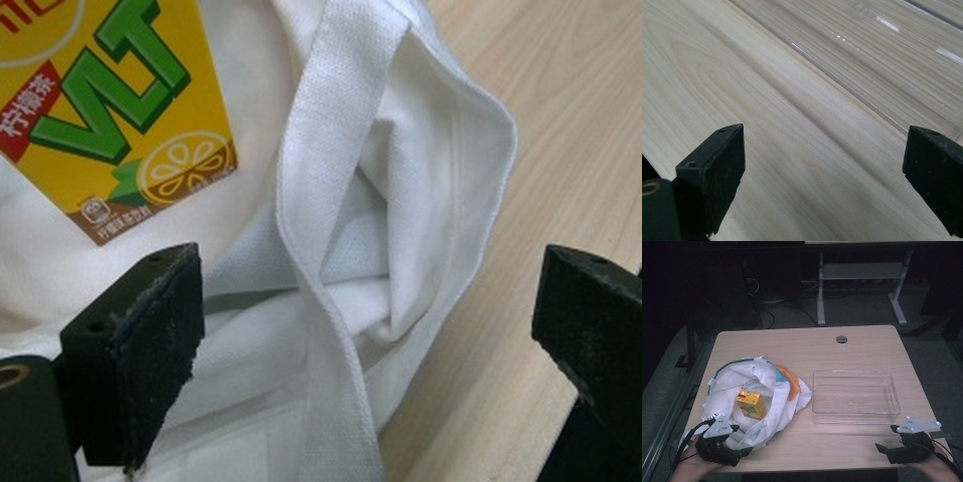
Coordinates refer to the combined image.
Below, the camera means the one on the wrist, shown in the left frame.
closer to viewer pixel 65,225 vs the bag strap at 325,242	bag strap at 325,242
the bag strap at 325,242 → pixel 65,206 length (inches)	3
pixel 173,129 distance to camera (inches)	6
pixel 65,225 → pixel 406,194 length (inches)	5
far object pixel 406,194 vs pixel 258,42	pixel 258,42
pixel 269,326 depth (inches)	5
